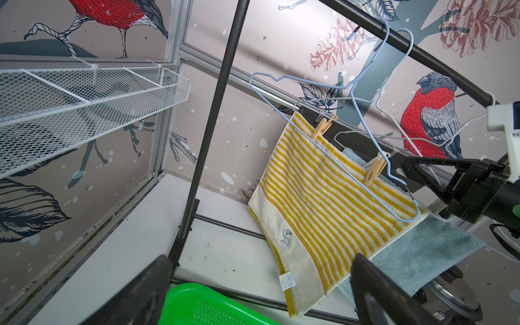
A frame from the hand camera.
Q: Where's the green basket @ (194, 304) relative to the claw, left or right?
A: Left.
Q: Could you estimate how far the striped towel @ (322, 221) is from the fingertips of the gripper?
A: Roughly 373 millimetres.
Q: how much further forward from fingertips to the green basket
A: Roughly 133 millimetres.
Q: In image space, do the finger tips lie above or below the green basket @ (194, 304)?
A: Above.
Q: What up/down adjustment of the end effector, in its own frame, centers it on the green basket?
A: Down 304 millimetres.
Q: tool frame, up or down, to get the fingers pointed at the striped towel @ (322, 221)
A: Down.
